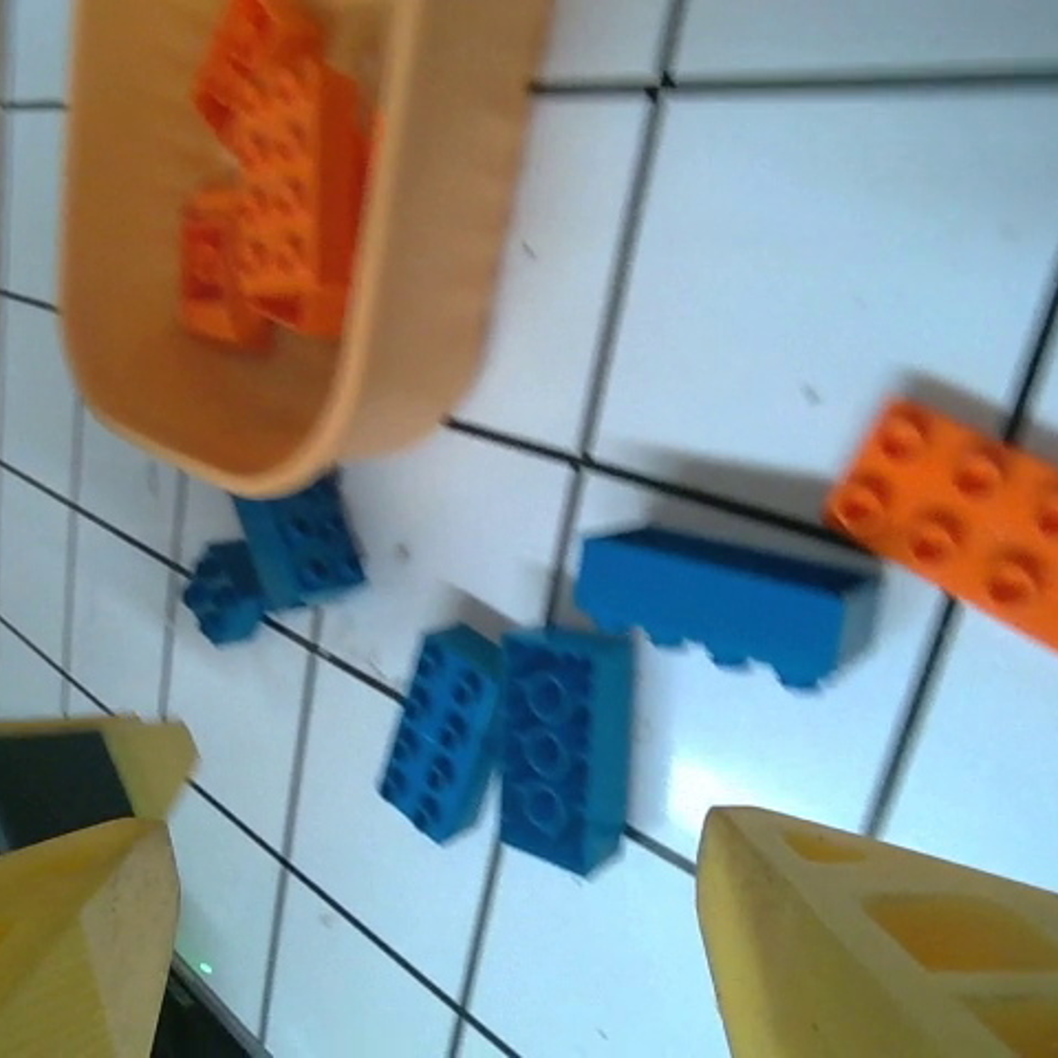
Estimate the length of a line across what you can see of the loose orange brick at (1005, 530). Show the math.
Real size ≈ 3.2 cm
Edge pixels: (966, 602), (1044, 459)
Size in pixels = √((1044 - 966)² + (602 - 459)²) = 163 px
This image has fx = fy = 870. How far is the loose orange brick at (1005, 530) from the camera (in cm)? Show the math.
Distance from the camera = focal length · real size / size in pixels = 870 · 3.2 / 163 = 17.1 cm
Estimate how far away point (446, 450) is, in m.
0.286
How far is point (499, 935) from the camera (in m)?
0.291
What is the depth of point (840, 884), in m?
0.071
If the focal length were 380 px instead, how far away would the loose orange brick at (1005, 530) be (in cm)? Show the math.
Distance from the camera = focal length · real size / size in pixels = 380 · 3.2 / 163 = 7.5 cm
